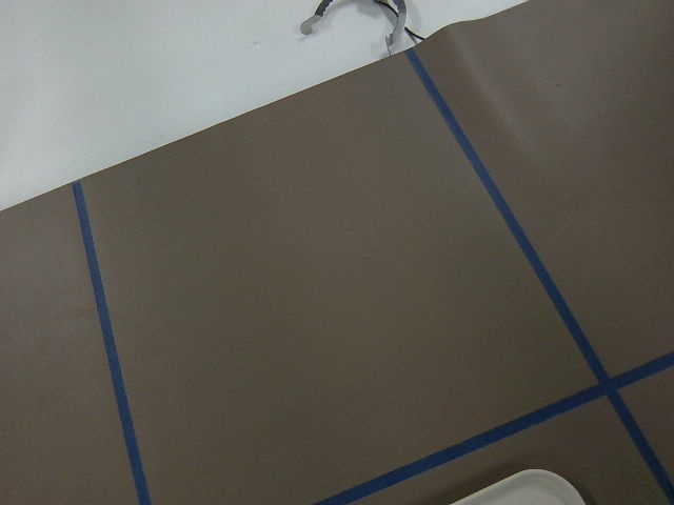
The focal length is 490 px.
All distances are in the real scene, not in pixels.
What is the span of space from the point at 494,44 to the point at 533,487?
44.2 cm

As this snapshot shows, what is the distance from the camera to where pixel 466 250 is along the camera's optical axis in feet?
1.519

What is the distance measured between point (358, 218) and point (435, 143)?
113mm

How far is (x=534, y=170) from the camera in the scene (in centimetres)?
48.2

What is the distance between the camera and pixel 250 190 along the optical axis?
0.512 meters

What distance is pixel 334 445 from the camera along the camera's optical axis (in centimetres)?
41.8

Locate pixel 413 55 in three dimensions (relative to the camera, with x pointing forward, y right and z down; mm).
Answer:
(545, 84, -223)

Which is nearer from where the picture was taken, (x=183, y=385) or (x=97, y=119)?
(x=183, y=385)

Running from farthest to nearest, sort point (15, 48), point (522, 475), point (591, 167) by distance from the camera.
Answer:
point (15, 48) > point (591, 167) > point (522, 475)

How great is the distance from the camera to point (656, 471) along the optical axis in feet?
1.258

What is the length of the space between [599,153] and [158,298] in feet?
1.500

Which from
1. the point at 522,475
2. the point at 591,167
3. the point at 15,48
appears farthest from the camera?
the point at 15,48

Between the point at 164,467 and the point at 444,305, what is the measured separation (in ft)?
0.941

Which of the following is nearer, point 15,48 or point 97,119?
point 97,119

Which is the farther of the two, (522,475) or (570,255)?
(570,255)

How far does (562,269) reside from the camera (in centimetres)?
44.6

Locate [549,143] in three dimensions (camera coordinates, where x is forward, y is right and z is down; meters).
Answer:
(0.490, 0.212, -0.112)

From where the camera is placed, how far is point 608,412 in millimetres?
402

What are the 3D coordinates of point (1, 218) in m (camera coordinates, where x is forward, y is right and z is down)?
(0.537, -0.370, -0.041)

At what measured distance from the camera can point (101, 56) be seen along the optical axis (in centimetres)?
73.9

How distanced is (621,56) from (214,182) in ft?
1.479

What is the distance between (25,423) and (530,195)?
525 millimetres

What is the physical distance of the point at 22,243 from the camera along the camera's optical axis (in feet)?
1.715
